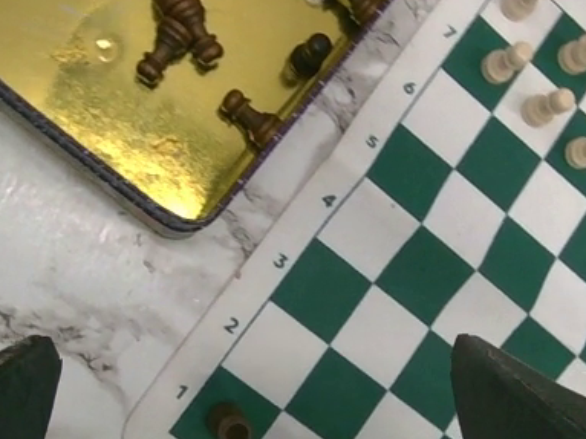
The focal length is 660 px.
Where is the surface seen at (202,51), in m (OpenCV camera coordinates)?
(-0.039, -0.073, 0.293)

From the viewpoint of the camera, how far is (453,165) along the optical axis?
33.6 centimetres

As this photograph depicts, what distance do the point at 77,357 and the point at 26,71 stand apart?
12.4 cm

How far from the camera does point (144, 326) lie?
290 millimetres

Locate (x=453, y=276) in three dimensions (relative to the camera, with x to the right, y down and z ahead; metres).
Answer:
(0.080, 0.028, 0.330)

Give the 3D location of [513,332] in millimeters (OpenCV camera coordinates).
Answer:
(112, 58, 335)

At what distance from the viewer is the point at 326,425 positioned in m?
0.305

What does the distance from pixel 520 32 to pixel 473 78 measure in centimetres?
3.9

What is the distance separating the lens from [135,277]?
0.954 feet

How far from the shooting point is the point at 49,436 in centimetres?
27.5

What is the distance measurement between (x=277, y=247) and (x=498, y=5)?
174 millimetres

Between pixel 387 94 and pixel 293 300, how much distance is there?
11.2 centimetres

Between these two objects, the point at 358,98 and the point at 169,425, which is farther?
the point at 358,98

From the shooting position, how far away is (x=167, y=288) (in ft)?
0.965

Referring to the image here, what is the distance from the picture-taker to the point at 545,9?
14.16 inches

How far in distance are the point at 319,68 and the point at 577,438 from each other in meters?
0.243

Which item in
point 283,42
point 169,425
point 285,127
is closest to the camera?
point 285,127

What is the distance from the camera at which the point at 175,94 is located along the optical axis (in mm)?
299

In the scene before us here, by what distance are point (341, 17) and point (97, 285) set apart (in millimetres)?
170

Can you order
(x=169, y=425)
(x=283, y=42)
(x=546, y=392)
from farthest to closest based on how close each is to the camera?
(x=283, y=42)
(x=169, y=425)
(x=546, y=392)

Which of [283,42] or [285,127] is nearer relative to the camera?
[285,127]

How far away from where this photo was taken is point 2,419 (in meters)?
0.116

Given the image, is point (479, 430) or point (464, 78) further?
point (464, 78)
